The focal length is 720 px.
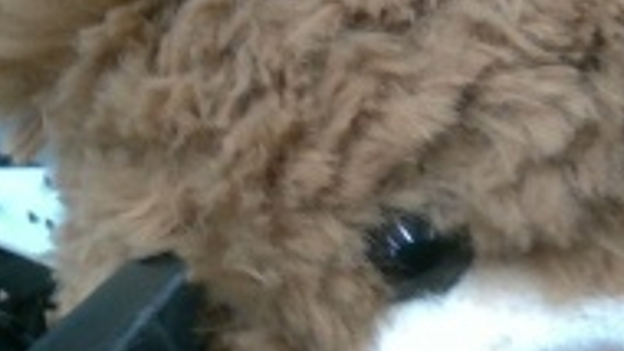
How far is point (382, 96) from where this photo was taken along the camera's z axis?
3.35 inches

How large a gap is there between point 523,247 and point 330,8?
0.120 feet

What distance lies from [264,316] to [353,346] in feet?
0.040

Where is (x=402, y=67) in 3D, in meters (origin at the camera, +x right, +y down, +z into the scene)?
(0.011, -0.013, 0.085)

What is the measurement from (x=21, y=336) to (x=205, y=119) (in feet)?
0.904

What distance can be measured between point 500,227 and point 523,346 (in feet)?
0.047

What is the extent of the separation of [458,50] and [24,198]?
255 mm

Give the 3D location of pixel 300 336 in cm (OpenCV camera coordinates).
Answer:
(-0.1, 2.1, 9.1)

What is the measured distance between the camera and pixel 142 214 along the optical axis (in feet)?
0.320

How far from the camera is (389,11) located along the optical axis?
0.283 ft

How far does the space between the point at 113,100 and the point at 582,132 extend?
58mm

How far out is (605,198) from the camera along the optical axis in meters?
0.080

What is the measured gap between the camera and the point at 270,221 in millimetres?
90

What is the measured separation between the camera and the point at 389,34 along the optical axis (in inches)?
3.39

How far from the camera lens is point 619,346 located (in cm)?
7.9

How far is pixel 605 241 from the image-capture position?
0.267 feet

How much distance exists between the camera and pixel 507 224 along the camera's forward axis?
0.267 ft

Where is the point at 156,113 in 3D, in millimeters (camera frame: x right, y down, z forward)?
(-19, -7, 93)
